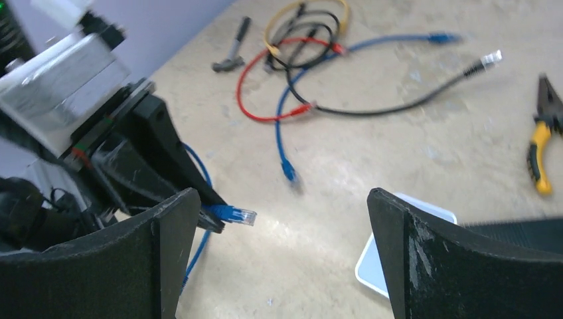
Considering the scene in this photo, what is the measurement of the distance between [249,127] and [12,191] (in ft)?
1.110

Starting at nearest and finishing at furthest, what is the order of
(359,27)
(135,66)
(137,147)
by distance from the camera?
(137,147), (359,27), (135,66)

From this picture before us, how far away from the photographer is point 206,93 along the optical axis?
57.0cm

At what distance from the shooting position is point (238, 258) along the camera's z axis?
36.7 cm

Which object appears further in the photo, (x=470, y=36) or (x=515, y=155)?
(x=470, y=36)

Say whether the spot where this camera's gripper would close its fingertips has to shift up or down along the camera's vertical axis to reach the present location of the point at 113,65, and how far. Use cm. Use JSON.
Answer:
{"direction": "up", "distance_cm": 7.5}

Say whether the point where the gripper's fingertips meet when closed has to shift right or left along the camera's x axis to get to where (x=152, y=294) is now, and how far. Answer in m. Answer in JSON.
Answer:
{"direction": "left", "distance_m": 0.047}

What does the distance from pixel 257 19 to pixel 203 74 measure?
0.182m

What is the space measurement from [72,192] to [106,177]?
1.501ft

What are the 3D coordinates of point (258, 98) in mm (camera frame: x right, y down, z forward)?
(-50, -115, 511)

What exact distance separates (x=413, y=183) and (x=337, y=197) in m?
0.091

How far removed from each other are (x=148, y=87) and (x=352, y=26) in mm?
435

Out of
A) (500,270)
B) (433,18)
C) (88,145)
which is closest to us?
(500,270)

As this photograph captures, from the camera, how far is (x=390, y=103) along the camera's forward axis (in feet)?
1.352

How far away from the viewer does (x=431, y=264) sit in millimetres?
92

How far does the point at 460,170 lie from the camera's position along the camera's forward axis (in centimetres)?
33.1

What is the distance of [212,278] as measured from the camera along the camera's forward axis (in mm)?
365

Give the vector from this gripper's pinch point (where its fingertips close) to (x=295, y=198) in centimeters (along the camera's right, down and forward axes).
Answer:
(1.3, 2.0, 23.6)

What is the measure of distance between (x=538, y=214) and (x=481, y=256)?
0.963ft

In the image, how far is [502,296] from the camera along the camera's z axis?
6.2 centimetres

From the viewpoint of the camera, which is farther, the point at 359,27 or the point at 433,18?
the point at 359,27

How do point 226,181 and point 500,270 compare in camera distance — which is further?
point 226,181

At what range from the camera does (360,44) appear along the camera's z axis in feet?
1.618

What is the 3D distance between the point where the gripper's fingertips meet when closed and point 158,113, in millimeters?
118

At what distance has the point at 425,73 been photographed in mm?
418

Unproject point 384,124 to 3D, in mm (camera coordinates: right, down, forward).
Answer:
(134, -54, 397)

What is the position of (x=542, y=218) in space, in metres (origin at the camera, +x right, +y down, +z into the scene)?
(0.232, 0.050, 0.258)
